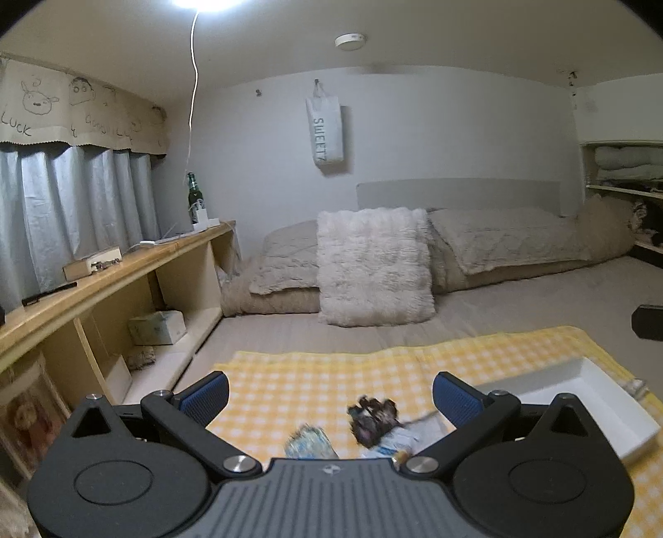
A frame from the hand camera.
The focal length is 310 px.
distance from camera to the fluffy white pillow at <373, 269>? 904 mm
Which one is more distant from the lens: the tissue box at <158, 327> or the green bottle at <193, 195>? the green bottle
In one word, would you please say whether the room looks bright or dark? Bright
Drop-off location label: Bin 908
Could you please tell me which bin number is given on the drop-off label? The label gives bin 908.
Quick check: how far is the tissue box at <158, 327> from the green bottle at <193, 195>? 684 mm
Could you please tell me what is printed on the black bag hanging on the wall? The bag hanging on the wall is actually white or pale grey, with dark lettering printed down it.
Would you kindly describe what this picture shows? A black two-fingered gripper reaches over a bed with pillows and a checked cloth holding a few small items and a white tray, beside a wooden shelf unit and a curtained window.
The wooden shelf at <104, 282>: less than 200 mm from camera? no
